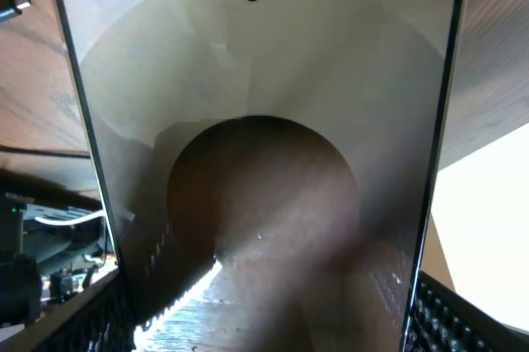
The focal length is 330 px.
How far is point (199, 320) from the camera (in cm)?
8.9
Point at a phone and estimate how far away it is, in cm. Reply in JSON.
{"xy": [248, 65], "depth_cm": 7.0}
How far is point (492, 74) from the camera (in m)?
0.328
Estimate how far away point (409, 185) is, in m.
0.077
